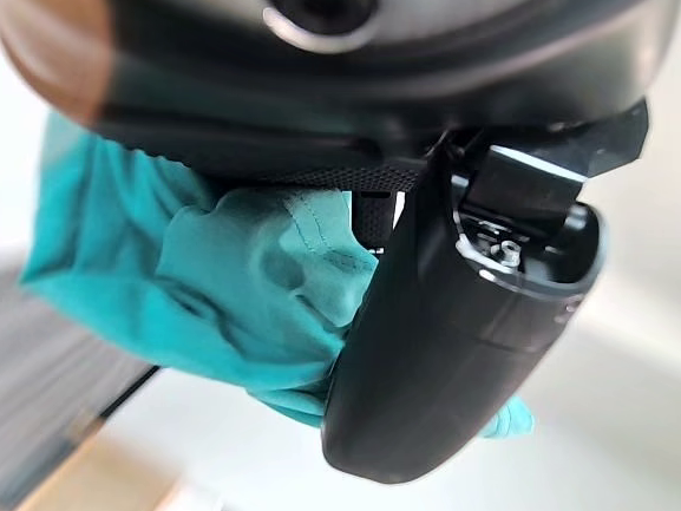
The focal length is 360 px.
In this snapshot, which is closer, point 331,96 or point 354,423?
point 331,96

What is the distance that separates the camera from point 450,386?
7.1 centimetres

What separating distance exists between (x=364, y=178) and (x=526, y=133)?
0.037 meters

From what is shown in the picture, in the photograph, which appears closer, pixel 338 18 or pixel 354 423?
pixel 338 18

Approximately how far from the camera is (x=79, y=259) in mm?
104

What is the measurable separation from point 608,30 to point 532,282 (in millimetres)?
36

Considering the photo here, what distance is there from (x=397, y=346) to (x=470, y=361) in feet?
0.048

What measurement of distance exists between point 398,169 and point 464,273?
0.100ft

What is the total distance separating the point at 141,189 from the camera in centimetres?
10.8

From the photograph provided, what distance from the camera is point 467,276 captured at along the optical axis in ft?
0.194

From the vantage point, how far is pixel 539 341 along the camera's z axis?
6.2 centimetres

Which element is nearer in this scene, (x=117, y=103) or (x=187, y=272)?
(x=117, y=103)

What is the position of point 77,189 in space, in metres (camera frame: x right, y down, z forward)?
(-0.077, -0.019, 0.109)

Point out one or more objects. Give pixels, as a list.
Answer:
- teal cloth (236, 281)

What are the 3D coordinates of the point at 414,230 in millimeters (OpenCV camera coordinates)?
(14, -5, 67)

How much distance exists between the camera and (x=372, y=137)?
0.064 meters

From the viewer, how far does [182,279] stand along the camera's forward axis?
0.094m

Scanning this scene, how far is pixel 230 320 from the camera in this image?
0.091 meters
